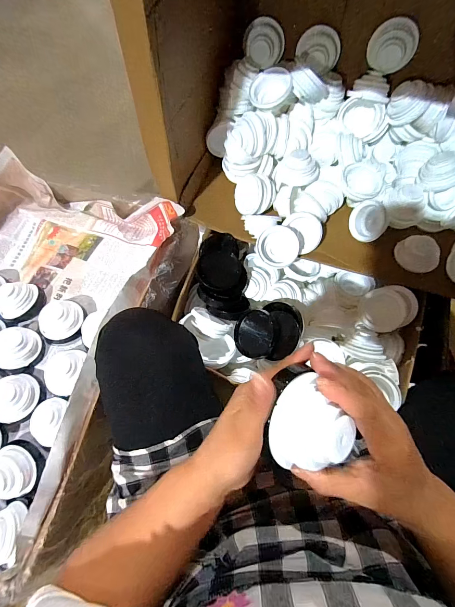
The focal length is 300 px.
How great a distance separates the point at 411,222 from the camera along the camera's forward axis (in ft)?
2.034

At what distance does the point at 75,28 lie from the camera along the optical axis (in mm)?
1402

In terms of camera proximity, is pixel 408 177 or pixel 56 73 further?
pixel 56 73

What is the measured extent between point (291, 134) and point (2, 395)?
0.718 metres

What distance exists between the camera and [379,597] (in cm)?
23.7

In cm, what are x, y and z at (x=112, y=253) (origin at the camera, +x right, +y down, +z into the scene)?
(-26.0, -11.3, 68.4)

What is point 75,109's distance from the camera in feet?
4.298

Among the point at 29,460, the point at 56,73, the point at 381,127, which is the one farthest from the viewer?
the point at 56,73

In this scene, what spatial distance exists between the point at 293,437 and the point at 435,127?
0.648m

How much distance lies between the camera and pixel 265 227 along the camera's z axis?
2.030ft

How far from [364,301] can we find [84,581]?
1.886 feet

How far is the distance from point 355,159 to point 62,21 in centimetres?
166.8

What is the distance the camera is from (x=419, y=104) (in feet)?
1.844

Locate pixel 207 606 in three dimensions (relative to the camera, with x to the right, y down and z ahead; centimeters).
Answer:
(-1.6, 24.7, 24.6)

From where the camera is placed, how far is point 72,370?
0.525 metres

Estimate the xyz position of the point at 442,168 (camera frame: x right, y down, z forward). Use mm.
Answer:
(404, -254, 566)

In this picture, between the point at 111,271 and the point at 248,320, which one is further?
the point at 111,271

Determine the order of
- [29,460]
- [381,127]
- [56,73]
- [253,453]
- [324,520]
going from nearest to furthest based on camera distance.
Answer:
[253,453]
[324,520]
[29,460]
[381,127]
[56,73]

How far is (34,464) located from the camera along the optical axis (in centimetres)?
49.4

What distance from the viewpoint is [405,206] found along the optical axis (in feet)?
1.962

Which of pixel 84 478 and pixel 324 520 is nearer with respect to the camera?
pixel 324 520

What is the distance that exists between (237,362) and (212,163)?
17.40 inches

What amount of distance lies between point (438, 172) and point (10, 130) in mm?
1532
